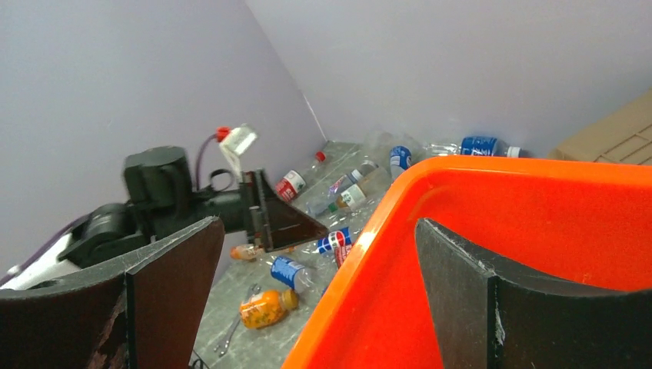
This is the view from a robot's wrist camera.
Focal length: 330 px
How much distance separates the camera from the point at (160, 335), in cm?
9.6 centimetres.
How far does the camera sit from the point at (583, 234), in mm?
Approximately 248 millimetres.
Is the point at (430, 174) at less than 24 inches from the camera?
Yep
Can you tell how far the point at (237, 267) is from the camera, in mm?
That's 898 millimetres.
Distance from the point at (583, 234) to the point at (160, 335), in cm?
28.4 centimetres
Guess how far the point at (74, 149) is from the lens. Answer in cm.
About 65.7 centimetres.
